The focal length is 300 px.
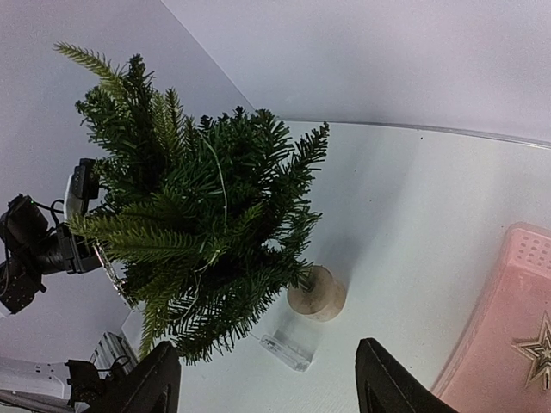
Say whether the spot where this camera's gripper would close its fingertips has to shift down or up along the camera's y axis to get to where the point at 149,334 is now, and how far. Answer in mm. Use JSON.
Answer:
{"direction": "down", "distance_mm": 38}

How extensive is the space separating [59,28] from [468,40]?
2.464ft

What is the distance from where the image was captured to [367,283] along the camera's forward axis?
16.05 inches

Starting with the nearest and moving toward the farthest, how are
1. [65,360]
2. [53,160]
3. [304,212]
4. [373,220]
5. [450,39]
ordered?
[304,212]
[450,39]
[373,220]
[53,160]
[65,360]

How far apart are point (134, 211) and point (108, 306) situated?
2.101 feet

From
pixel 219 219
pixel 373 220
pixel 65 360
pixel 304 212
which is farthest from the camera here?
pixel 65 360

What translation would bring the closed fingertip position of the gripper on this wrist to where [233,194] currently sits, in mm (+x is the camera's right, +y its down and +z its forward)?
(-24, -60, 107)

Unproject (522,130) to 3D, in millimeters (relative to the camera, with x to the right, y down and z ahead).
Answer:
(425, -129, 361)

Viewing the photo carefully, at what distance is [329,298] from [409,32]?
0.413 meters

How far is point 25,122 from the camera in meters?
0.446

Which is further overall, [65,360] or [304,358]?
[65,360]

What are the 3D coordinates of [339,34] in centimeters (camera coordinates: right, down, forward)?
(12.2, -30.0, 44.7)

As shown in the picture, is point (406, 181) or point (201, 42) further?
point (201, 42)

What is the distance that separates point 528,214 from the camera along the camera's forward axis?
306mm

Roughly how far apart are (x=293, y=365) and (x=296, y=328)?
2.37 inches

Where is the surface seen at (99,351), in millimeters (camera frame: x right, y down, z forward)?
(-457, 388, 640)

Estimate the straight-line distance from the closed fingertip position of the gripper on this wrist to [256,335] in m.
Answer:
0.402

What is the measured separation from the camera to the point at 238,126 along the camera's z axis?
0.652 feet

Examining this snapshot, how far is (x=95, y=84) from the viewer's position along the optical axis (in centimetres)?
52.8

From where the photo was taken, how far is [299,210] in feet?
0.759

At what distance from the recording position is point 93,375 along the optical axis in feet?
1.478

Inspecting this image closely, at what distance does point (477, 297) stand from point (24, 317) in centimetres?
87.9

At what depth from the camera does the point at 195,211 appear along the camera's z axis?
19.4 centimetres

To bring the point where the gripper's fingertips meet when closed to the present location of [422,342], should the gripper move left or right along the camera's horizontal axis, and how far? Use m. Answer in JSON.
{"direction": "right", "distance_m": 0.195}

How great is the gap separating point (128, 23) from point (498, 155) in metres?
0.787

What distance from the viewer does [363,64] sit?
1.577 feet

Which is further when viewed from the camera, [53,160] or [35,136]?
[53,160]
